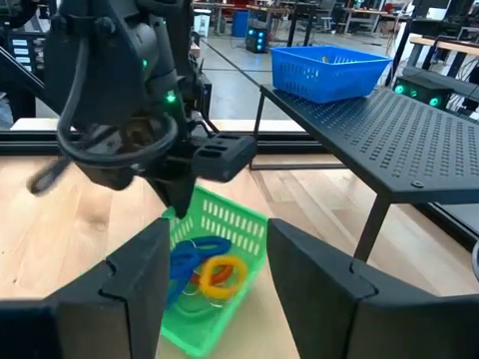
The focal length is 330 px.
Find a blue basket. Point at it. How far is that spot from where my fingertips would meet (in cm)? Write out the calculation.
Where the fingertips would meet: at (223, 233), depth ~ 10.9 cm
Blue basket: at (327, 74), depth ~ 42.4 cm
Ahead = object depth - fingertip depth = 42.4 - 10.9 = 31.5 cm
Right of the fingertips ~ 16.7 cm
Down from the fingertips ~ -15.4 cm
Straight-line distance = sqrt(ahead**2 + right**2 + down**2) = sqrt(31.5**2 + 16.7**2 + (-15.4)**2) = 38.8 cm
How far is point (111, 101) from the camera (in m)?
0.201
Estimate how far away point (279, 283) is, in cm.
9.4
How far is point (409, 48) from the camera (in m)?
3.536
